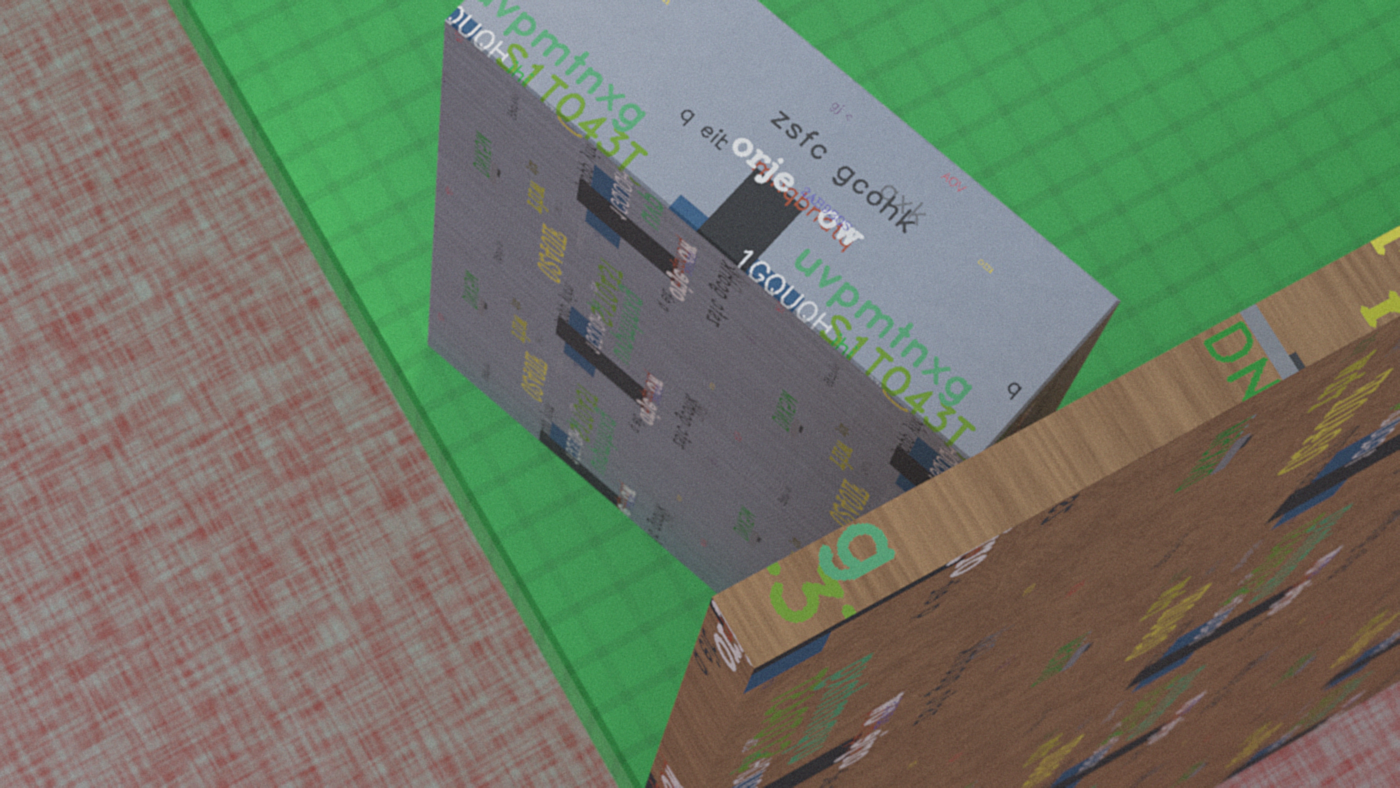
What distance is the box at 728,273 from the camera at? Give it in centimeters.
about 93.8 cm

Need the farther of the point at 866,309 and the point at 648,496 from the camera.
the point at 648,496

Determine the distance from the point at 582,400 to the box at 728,273. Give it in centimeters.
about 18.4 cm

How much distance separates the camera from the point at 582,400? Give it in centimeters.
about 111.4 cm

What's the distance from my viewpoint to the point at 589,605? Give it in centimeters.
about 116.7 cm

